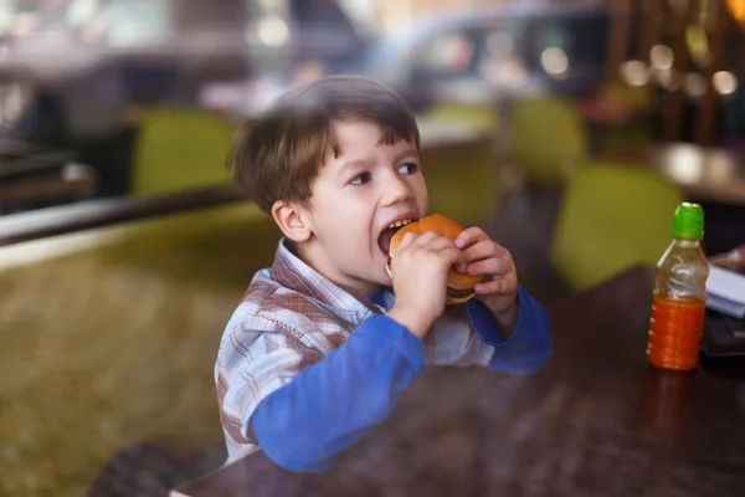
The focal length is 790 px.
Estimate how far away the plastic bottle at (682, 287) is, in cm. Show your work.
Edges: (690, 202), (671, 370)
Physical size ≈ 21.5 cm
Size in pixels = √((690 - 671)² + (370 - 202)²) = 169 px
Distance = focal length × physical size / size in pixels = 790 × 21.5 / 169 = 100.5 cm
